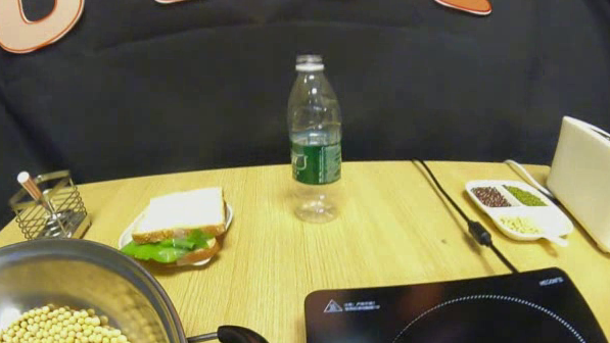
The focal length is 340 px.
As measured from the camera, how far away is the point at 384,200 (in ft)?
1.446

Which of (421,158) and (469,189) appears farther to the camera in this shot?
(421,158)

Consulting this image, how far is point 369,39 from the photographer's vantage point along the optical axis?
51.4 cm

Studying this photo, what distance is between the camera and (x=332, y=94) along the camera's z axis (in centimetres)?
34.5

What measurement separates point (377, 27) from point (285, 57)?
174 mm

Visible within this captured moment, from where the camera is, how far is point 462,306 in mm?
221

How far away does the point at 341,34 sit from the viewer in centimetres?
50.7

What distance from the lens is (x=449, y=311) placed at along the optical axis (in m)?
0.216

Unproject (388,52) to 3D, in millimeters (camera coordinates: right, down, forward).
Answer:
(156, -237, 526)

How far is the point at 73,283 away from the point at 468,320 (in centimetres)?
30.2

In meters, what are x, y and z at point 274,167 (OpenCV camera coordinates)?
(-0.052, -0.007, 0.559)

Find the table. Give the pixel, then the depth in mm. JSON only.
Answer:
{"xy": [267, 272], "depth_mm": 312}

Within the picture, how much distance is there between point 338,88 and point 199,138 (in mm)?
264

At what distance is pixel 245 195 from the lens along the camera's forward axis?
47.1 centimetres

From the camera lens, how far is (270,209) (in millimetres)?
428

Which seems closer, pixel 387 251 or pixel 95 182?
pixel 387 251

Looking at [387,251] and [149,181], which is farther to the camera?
[149,181]

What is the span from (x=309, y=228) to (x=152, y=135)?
1.170 ft

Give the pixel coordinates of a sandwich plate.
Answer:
(178,229)
